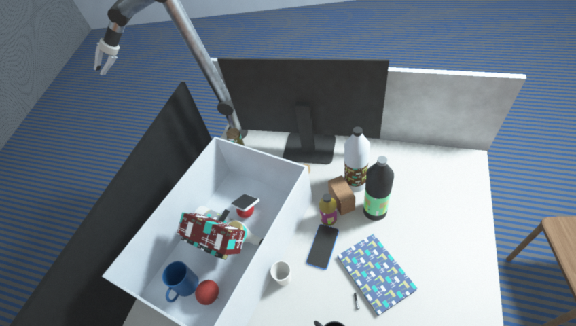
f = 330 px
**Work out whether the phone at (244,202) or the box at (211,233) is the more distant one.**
the phone

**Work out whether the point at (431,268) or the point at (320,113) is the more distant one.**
the point at (320,113)

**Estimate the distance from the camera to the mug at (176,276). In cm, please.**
approx. 115.9 centimetres

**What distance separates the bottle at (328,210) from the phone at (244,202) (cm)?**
approx. 30.9 centimetres

